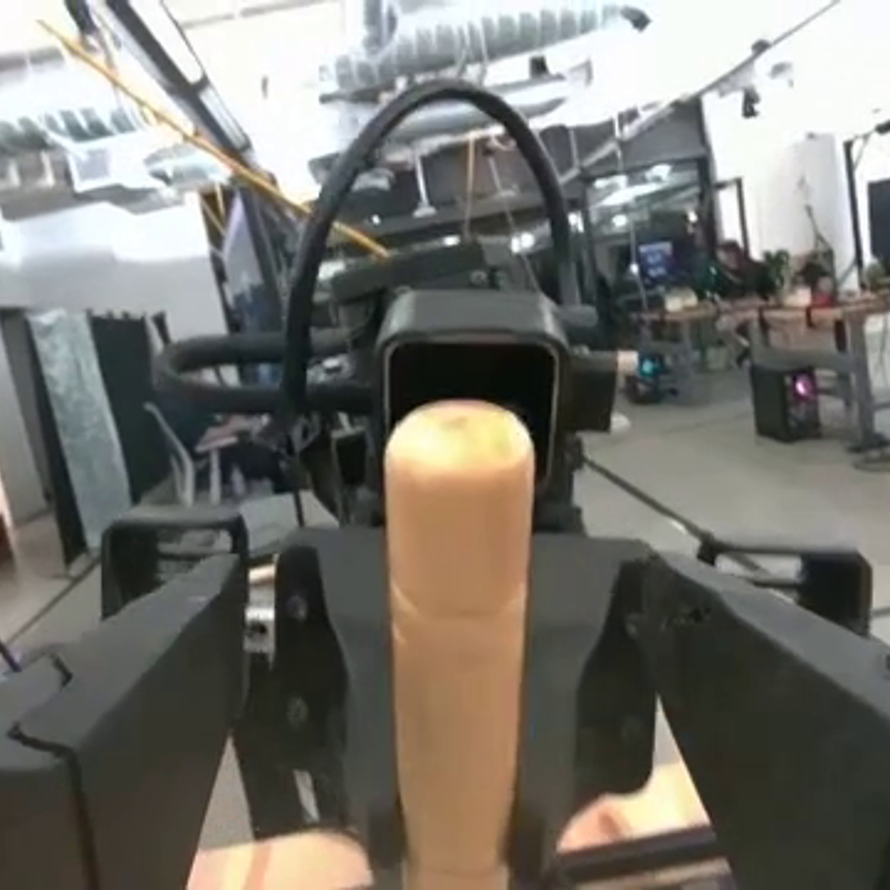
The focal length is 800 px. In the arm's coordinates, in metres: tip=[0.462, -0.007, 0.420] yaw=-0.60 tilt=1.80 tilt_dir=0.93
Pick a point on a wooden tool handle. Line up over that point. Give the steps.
Wooden tool handle: at (458, 458)
Spot straight below the gripper: (483, 797)
Offset right in the picture ≈ 0.003 m
Offset up in the picture ≈ -0.019 m (as if seen from straight overhead; perspective puts the point's pixel above the landing spot)
Picture right, in the arm's axes = (cos(yaw), sin(yaw)) = (cos(-0.60), sin(-0.60)) = (0.825, -0.565)
Picture up, in the arm's axes = (-sin(yaw), cos(yaw)) = (0.565, 0.825)
Move = offset right · picture right + offset up · picture up = 0.003 · (0.825, -0.565) + (-0.019) · (0.565, 0.825) = (-0.008, -0.017) m
New position = tip + move = (0.462, -0.007) + (-0.008, -0.017) = (0.454, -0.024) m
Length of the move = √((-0.008)² + (-0.017)²) = 0.019 m
Lined up to begin with (within 0.02 m)? 0.019 < 0.02, so yes
